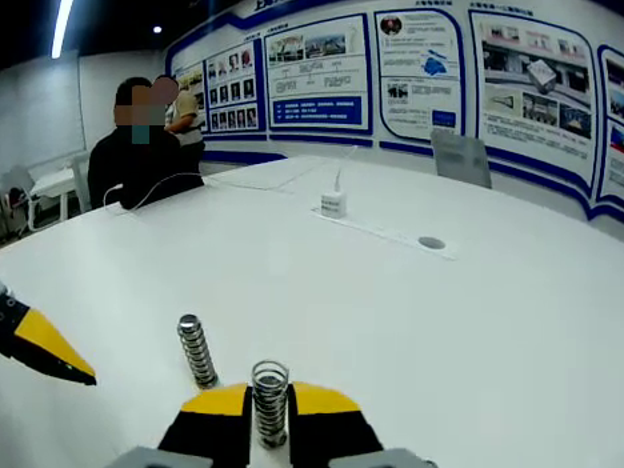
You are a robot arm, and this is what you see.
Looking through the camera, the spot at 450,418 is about 14.0 cm away.
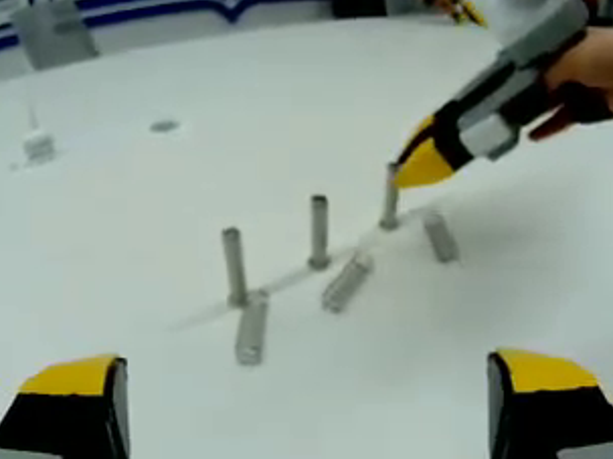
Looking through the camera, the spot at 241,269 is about 27.6 cm away.
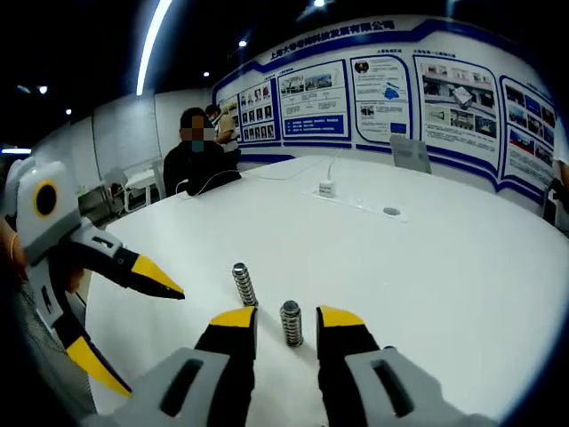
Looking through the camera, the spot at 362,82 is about 157.4 cm away.
